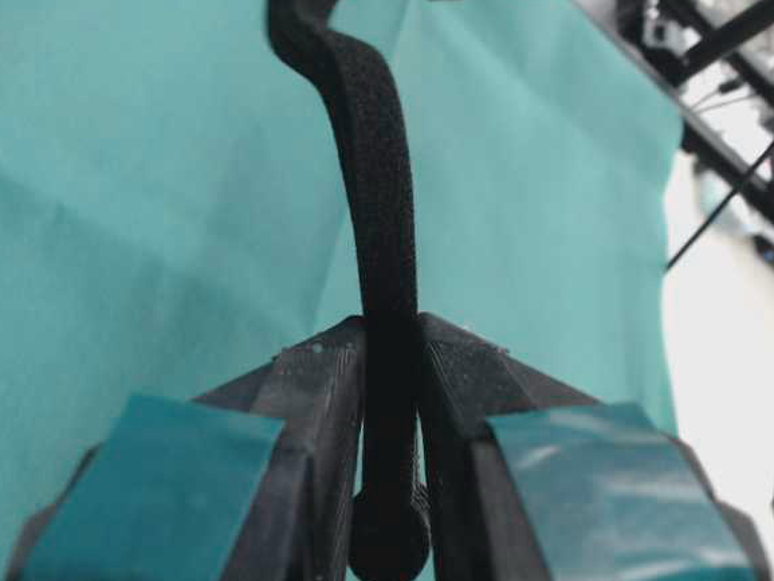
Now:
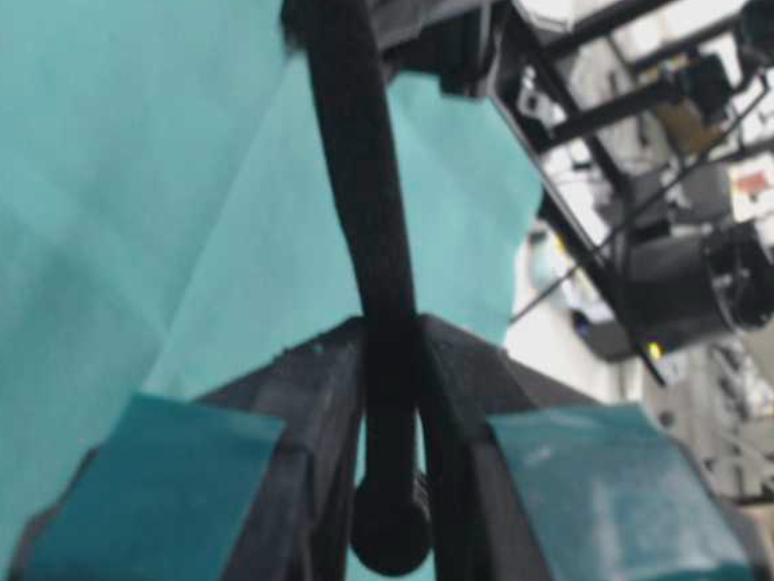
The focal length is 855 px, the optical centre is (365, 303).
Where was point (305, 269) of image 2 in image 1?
[437, 252]
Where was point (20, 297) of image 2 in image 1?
[164, 329]
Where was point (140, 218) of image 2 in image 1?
[265, 233]
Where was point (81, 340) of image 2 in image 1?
[226, 360]
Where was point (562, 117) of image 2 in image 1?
[695, 40]
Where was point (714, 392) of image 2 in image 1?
out of view
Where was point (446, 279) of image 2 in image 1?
[588, 235]
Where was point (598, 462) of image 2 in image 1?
on the gripper
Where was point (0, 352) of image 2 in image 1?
[154, 384]
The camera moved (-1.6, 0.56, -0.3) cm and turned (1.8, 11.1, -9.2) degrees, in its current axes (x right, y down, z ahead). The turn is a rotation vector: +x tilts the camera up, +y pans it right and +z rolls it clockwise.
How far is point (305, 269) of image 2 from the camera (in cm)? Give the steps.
In image 1: (437, 252)
Lens distortion: small
Corrected for the turn = (437, 252) rotated by (-1.8, -11.1, 9.2) degrees = (277, 278)
Disparity in x = 277 - 305 = -28 px
Pixels from centre = 277 - 365 = -88 px
Depth = (focal length * move right - pixels from centre * move ahead) / disparity = (855 * (-1.6) - (-88) * (-0.3)) / (-28) = (-1368 - 26.4) / (-28) = -1394.4 / (-28) = 49.8 cm
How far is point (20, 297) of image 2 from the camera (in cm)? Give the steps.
In image 1: (164, 329)
Lens distortion: small
Corrected for the turn = (164, 329) rotated by (-1.8, -11.1, 9.2) degrees = (-25, 310)
Disparity in x = -25 - 20 = -45 px
Pixels from centre = -25 - 365 = -390 px
Depth = (focal length * move right - pixels from centre * move ahead) / disparity = (855 * (-1.6) - (-390) * (-0.3)) / (-45) = (-1368 - 117) / (-45) = -1485 / (-45) = 33.0 cm
